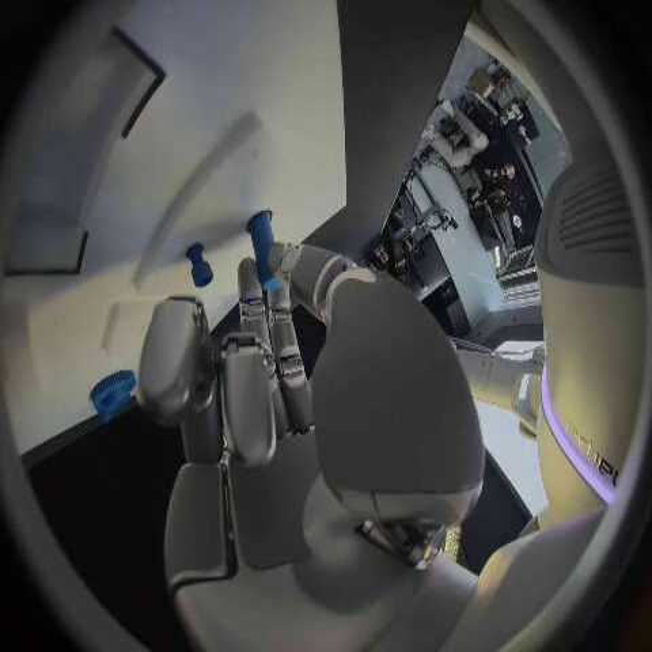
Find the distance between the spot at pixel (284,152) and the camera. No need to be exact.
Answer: 91mm.
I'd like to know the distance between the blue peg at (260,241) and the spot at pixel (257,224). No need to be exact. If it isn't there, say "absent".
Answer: 10mm.
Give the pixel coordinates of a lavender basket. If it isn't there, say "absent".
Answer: absent
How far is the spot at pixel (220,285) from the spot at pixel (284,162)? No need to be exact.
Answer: 116mm.
